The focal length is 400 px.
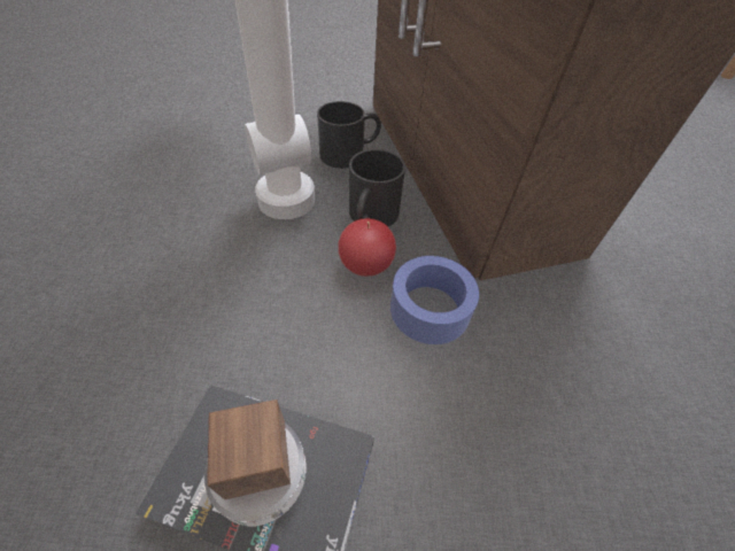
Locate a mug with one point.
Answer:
(345, 136)

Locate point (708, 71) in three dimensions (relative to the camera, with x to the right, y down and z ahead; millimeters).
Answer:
(330, -198, 383)

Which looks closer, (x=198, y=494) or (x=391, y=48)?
(x=198, y=494)

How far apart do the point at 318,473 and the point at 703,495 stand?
1.264ft

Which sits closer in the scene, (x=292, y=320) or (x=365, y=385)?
(x=365, y=385)

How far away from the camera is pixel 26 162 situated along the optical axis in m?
0.695

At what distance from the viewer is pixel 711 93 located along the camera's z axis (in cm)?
97.4

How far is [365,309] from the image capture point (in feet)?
1.719

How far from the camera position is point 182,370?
0.460 metres

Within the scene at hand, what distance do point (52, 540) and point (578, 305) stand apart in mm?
631

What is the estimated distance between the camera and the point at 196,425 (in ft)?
1.299

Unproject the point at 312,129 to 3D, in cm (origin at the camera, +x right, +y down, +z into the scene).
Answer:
(-11.0, -29.7, 80.0)

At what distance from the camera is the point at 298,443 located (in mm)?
356

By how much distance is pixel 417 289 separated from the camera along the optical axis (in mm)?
548

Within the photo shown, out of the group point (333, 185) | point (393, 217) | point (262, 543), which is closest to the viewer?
point (262, 543)

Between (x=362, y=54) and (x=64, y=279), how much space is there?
0.870m

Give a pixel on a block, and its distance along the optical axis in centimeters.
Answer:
[247, 450], 29.9 centimeters

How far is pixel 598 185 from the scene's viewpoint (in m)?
0.471

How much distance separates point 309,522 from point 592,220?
0.487 meters
